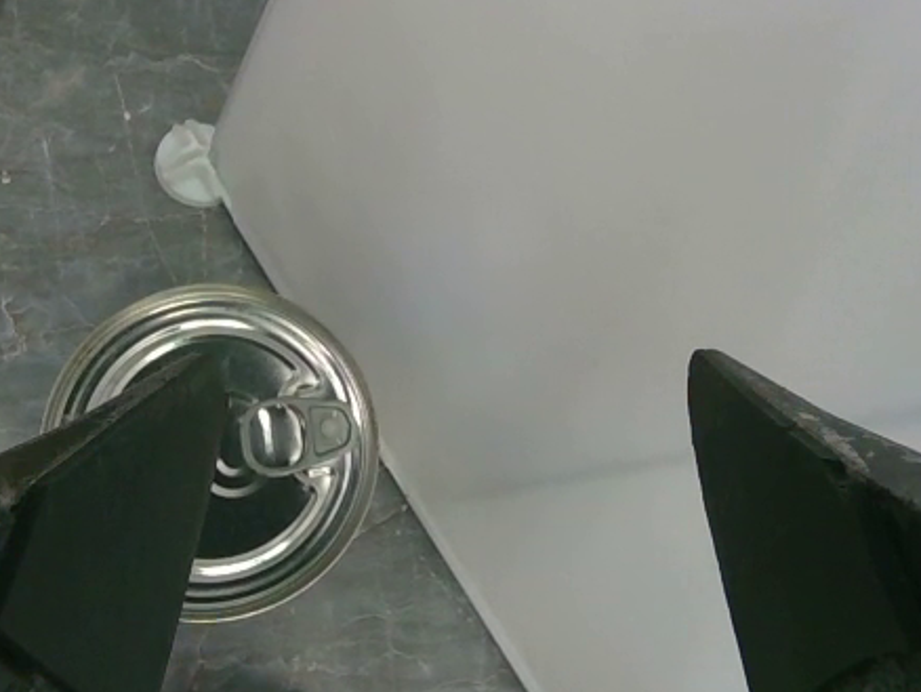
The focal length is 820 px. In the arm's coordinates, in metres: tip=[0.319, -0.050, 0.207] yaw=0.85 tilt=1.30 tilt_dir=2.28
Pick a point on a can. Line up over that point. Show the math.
Can: at (295, 472)
Where the gripper would land: (307, 446)
Offset right in the image ≈ -0.003 m
Offset up in the image ≈ -0.007 m
Image right, in the arm's axes = (cos(yaw), sin(yaw)) = (cos(0.85), sin(0.85)) = (0.660, 0.751)
Image up, in the arm's axes = (-sin(yaw), cos(yaw)) = (-0.751, 0.660)
Move = offset right * image right + offset up * image up = -0.003 * (0.660, 0.751) + (-0.007) * (-0.751, 0.660) = (0.003, -0.007) m
Goal = tip + move = (0.319, -0.050) + (0.003, -0.007) = (0.322, -0.057) m
Distance to move = sqrt(0.003^2 + (-0.007)^2) = 0.008 m
Lined up already (within 0.02 m)? 0.008 < 0.02, so yes
